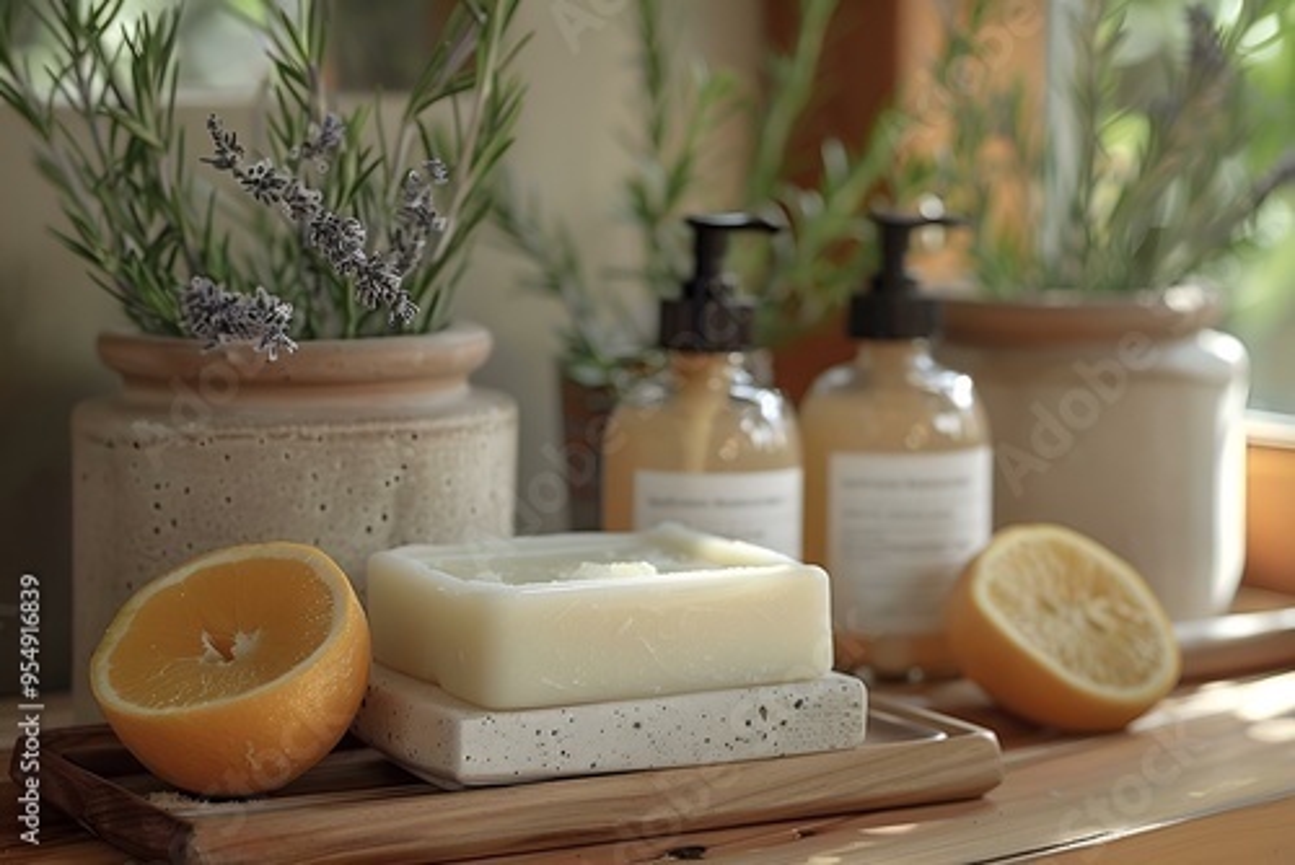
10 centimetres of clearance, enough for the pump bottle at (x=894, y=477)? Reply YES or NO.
YES
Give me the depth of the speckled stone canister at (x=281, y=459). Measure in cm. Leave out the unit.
95.2
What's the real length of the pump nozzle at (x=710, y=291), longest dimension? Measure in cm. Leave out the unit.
4.5
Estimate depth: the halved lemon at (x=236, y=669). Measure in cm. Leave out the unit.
88.1
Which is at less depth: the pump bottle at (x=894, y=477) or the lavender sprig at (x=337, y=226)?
lavender sprig
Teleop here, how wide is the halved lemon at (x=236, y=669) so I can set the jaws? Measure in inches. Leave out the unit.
2.9
